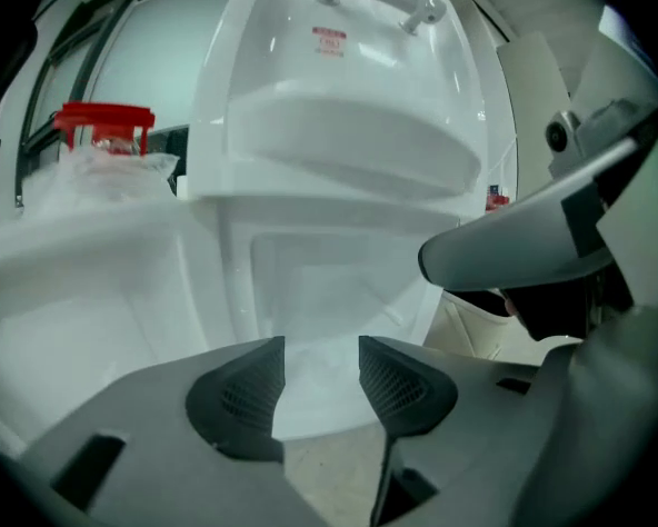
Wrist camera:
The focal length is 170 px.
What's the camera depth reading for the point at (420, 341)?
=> 10.4 inches
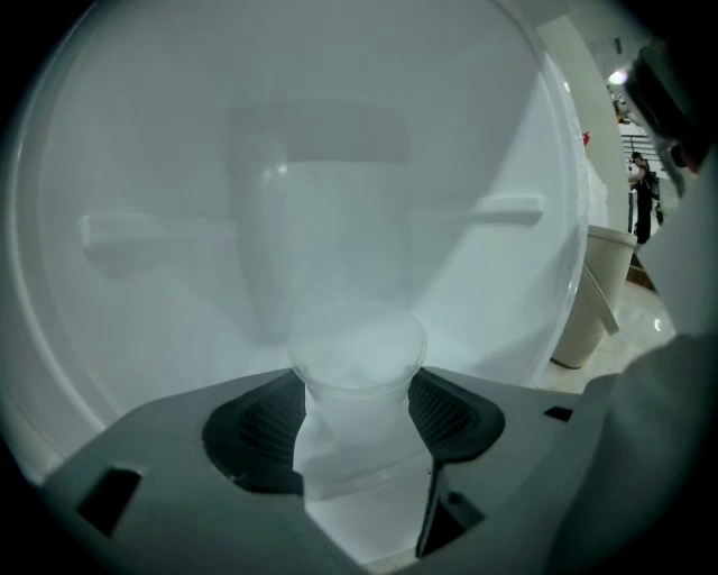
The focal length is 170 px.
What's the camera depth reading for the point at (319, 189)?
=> 6.3 inches
